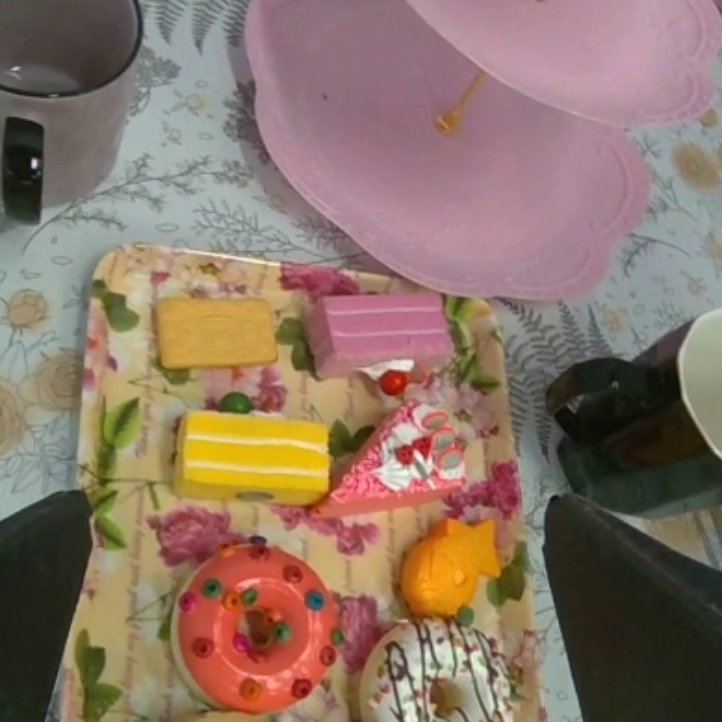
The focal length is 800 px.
To make the red donut bump the orange fish by a sideways shove, should the shove go leftward or rightward, as the camera sees it?
=> rightward
If the red donut and the orange fish traded places, would the red donut end up to the left or right of the orange fish?
=> right
